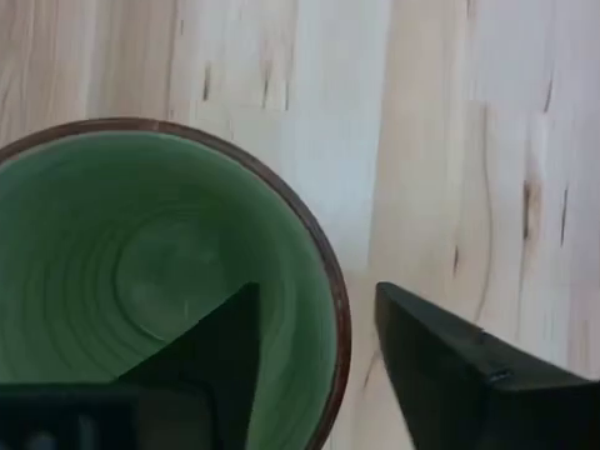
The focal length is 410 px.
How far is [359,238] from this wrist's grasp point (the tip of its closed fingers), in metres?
0.087

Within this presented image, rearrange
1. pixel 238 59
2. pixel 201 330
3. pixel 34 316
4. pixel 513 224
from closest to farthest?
pixel 201 330 → pixel 34 316 → pixel 238 59 → pixel 513 224

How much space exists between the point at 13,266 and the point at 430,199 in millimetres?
170

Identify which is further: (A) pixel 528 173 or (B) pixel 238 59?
(A) pixel 528 173

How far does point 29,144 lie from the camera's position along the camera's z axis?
0.240 feet

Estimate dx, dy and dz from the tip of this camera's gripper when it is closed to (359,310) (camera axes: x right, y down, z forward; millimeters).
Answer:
(23, 21, 83)

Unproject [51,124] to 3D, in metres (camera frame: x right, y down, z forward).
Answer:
(-0.107, -0.043, 0.169)

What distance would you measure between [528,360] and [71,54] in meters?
0.196

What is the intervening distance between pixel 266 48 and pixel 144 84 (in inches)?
2.26

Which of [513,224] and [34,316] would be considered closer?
[34,316]

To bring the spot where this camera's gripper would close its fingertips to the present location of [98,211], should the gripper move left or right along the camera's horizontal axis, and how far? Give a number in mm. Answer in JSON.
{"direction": "left", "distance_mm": 66}

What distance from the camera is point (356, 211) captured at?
0.632ft

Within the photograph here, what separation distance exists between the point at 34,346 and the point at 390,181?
0.509ft

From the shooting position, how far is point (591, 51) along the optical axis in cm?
21.4

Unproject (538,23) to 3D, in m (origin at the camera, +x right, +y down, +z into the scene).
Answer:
(0.119, -0.101, 0.209)

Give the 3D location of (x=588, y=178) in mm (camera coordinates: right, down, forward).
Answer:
(147, -24, 214)

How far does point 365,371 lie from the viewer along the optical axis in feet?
0.633

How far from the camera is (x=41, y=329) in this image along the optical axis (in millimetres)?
108

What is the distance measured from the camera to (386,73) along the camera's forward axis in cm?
19.5

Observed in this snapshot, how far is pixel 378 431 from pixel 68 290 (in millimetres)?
152

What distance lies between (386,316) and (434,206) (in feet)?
0.383

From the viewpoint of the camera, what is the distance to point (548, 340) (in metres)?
0.210

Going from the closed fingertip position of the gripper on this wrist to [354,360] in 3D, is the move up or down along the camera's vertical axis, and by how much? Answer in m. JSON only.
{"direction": "down", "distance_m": 0.045}

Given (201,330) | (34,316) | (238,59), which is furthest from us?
(238,59)

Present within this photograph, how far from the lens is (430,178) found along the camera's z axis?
19.9 cm

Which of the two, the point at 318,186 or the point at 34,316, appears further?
the point at 318,186

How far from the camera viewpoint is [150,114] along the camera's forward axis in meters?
0.176
